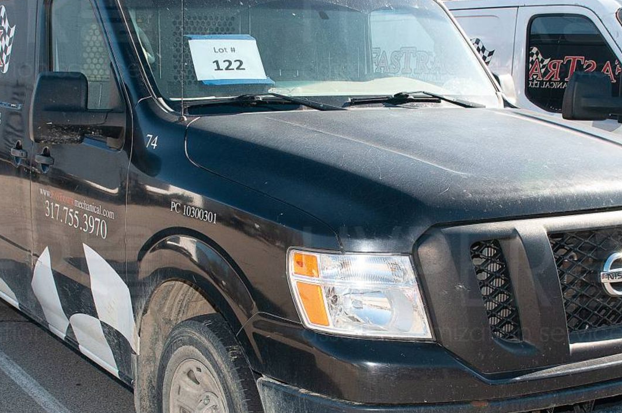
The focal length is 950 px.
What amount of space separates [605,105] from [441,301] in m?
2.94

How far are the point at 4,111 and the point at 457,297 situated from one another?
331cm

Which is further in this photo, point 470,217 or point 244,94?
point 244,94

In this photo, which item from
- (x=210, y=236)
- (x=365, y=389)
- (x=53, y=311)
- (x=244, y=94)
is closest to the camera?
(x=365, y=389)

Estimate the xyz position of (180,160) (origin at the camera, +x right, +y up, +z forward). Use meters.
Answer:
(-0.51, 0.18, 3.71)

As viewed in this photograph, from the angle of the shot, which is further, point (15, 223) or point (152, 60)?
point (15, 223)

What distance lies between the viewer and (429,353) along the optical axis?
295 cm

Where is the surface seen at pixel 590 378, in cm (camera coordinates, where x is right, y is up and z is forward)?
(92, -57, 311)

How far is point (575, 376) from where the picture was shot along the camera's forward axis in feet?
10.1

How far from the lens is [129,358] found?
163 inches

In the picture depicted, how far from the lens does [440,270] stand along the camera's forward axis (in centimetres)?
296

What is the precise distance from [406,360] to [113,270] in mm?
1714

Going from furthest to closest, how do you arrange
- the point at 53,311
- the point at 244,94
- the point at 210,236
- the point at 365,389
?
the point at 53,311
the point at 244,94
the point at 210,236
the point at 365,389

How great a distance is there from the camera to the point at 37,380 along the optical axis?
216 inches

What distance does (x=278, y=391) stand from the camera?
3097 millimetres

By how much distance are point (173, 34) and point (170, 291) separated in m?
1.16

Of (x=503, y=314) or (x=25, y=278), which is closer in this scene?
(x=503, y=314)

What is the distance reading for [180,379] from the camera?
3.71 m

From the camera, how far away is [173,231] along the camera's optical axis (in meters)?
3.70

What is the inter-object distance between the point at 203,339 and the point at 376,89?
1.63 m

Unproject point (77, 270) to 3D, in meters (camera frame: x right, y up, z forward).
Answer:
(-1.12, -0.31, 4.55)

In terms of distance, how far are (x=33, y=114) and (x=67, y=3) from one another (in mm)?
990

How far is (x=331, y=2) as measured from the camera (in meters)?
4.66
